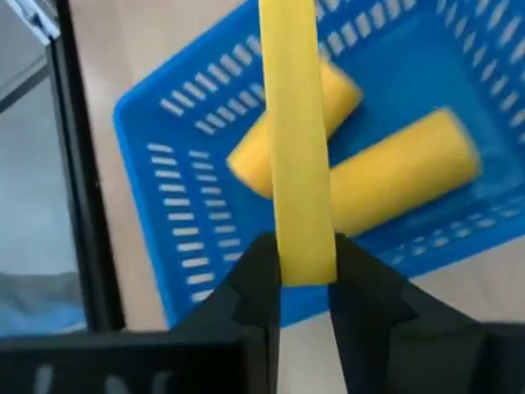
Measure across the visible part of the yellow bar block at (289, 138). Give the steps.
True span ≈ 1.3 cm
Opposite edges: (269, 140), (324, 135)
Span in pixels = √((324 - 269)² + (140 - 135)²) = 55 px
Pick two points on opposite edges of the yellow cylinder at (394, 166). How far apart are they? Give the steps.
True span ≈ 2.8 cm
Opposite edges: (381, 141), (415, 208)
Span in pixels = √((415 - 381)² + (208 - 141)²) = 75 px
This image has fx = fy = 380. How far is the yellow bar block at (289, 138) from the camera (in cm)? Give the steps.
Distance = focal length × true span / span in pixels = 380 × 1.3 / 55 = 9.0 cm
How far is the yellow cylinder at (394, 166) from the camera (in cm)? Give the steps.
Distance = focal length × true span / span in pixels = 380 × 2.8 / 75 = 14.2 cm
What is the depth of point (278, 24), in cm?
9.1
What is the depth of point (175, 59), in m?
0.15
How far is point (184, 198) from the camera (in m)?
0.17
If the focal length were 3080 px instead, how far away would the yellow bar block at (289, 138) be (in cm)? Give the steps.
Distance = focal length × true span / span in pixels = 3080 × 1.3 / 55 = 72.8 cm
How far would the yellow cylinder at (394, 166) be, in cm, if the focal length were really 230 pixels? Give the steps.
Distance = focal length × true span / span in pixels = 230 × 2.8 / 75 = 8.6 cm
